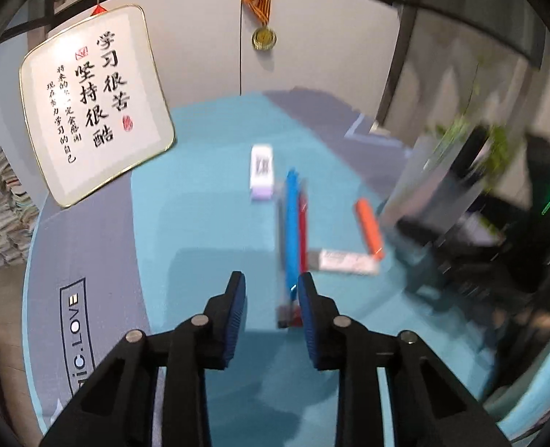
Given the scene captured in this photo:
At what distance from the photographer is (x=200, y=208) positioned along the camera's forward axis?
0.673 ft

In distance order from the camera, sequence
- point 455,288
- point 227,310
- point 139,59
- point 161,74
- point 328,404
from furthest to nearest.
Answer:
point 161,74 > point 139,59 > point 455,288 > point 328,404 > point 227,310

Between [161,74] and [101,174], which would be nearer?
[101,174]

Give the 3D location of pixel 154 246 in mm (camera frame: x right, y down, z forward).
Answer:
(-107, 20, 176)

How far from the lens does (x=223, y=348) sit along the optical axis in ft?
0.22

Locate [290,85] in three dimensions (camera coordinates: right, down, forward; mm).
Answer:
(45, -406, 562)

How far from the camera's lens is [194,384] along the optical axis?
47mm

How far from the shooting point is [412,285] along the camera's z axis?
0.17m

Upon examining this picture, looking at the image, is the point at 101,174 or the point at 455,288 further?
the point at 101,174

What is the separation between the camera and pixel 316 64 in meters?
0.53

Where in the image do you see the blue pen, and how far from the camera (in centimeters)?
(292, 225), 18.4 centimeters

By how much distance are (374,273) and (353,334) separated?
0.365 ft

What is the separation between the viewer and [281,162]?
255 mm

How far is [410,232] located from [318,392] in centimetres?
14.1

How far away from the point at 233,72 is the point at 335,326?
61.2 centimetres

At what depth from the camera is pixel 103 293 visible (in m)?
0.14

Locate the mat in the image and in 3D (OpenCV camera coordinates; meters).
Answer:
[209, 218], at (-0.060, -0.005, 0.199)

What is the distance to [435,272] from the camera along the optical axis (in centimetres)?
17.3

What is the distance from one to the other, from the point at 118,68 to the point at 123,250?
0.23 m
